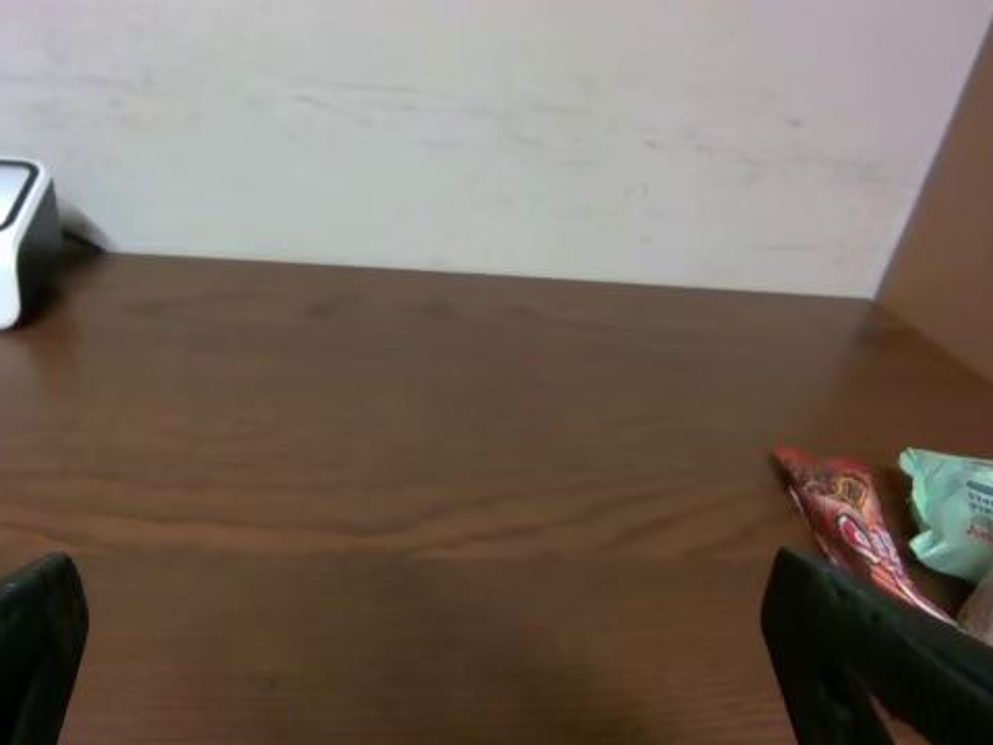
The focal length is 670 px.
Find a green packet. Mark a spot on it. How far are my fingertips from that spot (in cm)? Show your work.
Where the fingertips would meet: at (412, 616), depth ≈ 9.5 cm
Green packet: at (979, 497), depth ≈ 34.9 cm
Forward = object depth − fingertip depth = 34.9 − 9.5 = 25.4 cm
Right of the fingertips ≈ 29.7 cm
Down from the fingertips ≈ 3.2 cm
Straight-line distance = √(forward² + right² + down²) = √(25.4² + 29.7² + 3.2²) = 39.2 cm
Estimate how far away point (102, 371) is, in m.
0.425
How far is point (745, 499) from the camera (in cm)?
38.0
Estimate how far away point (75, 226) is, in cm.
56.7
